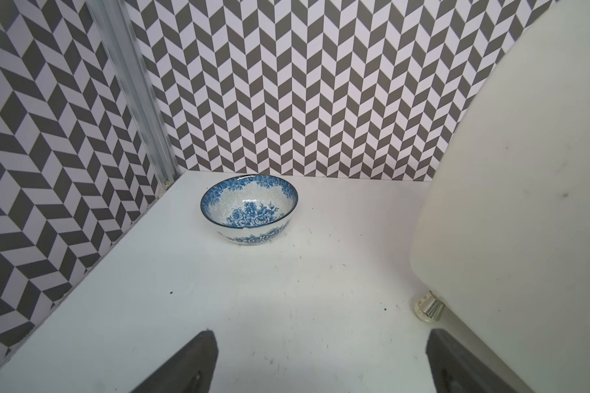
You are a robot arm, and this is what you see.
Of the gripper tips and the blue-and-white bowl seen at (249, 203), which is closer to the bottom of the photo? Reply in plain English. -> The gripper tips are nearer the bottom of the photo than the blue-and-white bowl seen at (249, 203).
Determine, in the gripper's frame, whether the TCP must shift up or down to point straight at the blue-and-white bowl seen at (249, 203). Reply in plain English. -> You'd move down.
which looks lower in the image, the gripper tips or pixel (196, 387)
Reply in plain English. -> In the image, pixel (196, 387) appears lower than the gripper tips.
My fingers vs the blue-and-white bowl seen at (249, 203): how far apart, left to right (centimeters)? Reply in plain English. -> 9.0 cm to the left, more or less.
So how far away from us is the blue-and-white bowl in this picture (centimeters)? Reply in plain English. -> About 32.9 cm from the camera.
